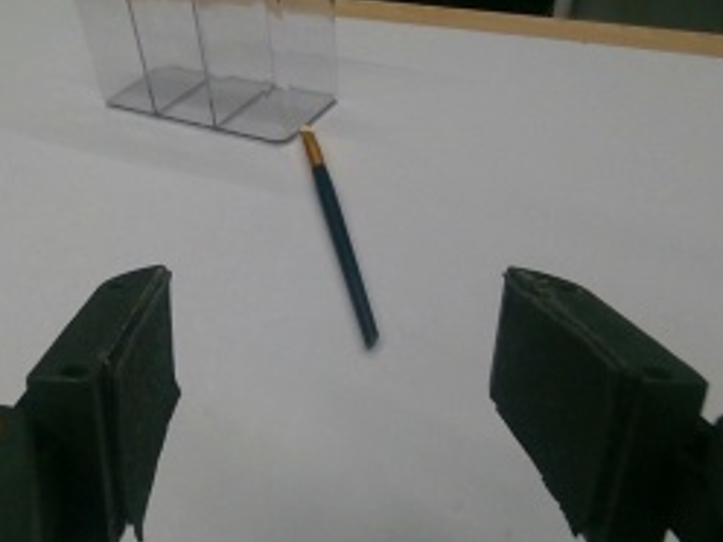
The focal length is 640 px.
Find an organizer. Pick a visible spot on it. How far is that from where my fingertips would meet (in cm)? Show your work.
Where the fingertips would meet: pixel (334, 336), depth ≈ 11.2 cm
Organizer: pixel (211, 33), depth ≈ 29.2 cm
Forward = object depth − fingertip depth = 29.2 − 11.2 = 18.0 cm
Right of the fingertips ≈ -4.3 cm
Down from the fingertips ≈ -13.0 cm
Straight-line distance = √(forward² + right² + down²) = √(18.0² + (-4.3)² + (-13.0)²) = 22.6 cm
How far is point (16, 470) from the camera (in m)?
0.063
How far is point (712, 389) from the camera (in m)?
0.191
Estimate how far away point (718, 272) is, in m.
0.227
